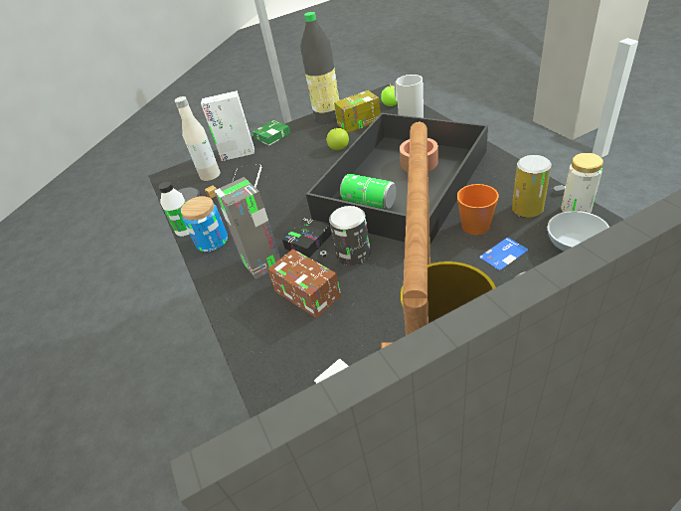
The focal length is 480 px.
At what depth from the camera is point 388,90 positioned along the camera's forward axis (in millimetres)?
1498

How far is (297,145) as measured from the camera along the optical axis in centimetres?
144.3

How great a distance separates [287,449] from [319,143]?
128.7 cm

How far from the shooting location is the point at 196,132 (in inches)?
50.35

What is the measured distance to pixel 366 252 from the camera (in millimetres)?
1016

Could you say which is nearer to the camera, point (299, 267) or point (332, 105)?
point (299, 267)

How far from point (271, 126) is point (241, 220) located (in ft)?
2.139

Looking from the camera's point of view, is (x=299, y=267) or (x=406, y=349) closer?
(x=406, y=349)

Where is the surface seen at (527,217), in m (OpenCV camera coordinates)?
(0.407, -0.084, 1.053)

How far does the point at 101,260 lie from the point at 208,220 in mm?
1736

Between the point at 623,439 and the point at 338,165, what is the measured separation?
0.863 metres

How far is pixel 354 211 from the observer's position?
98.6cm

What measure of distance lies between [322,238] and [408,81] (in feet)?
2.072

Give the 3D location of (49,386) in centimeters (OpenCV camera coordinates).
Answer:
(-119.9, 53.7, 195.3)

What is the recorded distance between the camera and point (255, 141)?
1.500 m

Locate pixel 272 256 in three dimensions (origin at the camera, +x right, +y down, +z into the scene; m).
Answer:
(-0.146, 0.003, 1.035)

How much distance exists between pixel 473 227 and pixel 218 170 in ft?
2.459

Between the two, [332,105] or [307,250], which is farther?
[332,105]

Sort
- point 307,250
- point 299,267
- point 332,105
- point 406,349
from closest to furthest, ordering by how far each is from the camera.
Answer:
point 406,349
point 299,267
point 307,250
point 332,105

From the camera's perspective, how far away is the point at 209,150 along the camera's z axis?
1.329 metres

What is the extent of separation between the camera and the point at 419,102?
1405 millimetres

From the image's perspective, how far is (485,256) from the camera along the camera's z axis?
989 mm

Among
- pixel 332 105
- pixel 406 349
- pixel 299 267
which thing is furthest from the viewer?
pixel 332 105
